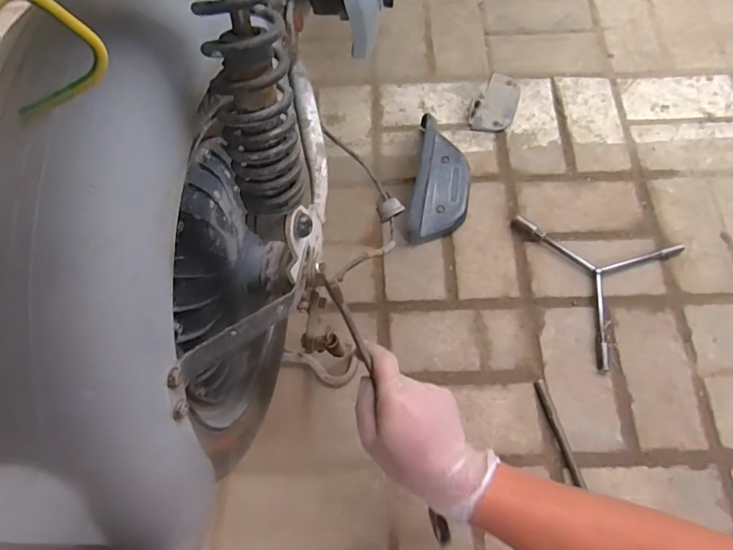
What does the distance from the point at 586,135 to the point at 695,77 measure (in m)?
0.224

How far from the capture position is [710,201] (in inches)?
25.71

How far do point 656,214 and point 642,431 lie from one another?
311 millimetres

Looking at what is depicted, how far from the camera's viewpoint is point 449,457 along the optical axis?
35.4cm

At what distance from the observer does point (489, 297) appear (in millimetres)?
615

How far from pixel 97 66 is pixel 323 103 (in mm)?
631

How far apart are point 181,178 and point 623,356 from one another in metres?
0.572

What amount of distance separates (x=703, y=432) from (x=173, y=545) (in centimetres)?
59.6

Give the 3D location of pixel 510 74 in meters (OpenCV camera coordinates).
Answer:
(0.237, -0.332, 0.744)

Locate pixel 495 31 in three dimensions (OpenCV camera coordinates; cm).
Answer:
(22.3, -42.2, 78.1)

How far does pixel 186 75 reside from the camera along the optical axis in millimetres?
234

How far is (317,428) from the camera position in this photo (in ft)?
1.842

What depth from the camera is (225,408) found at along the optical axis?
0.403 metres

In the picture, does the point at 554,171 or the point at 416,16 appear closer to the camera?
the point at 554,171

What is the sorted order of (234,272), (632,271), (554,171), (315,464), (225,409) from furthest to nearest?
(554,171) → (632,271) → (315,464) → (225,409) → (234,272)

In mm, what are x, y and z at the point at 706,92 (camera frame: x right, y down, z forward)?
(544, -292, 720)

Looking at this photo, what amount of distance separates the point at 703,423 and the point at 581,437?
0.496ft

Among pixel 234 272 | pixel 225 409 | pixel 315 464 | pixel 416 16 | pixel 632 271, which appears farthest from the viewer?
pixel 416 16

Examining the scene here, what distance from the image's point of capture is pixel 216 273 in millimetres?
327

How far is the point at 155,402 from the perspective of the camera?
22.8 centimetres

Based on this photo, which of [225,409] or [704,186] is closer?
[225,409]

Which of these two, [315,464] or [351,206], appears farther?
[351,206]

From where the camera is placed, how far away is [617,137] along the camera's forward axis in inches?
27.28
